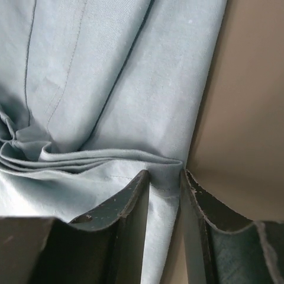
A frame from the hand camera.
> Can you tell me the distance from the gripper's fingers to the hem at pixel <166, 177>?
0.5 centimetres
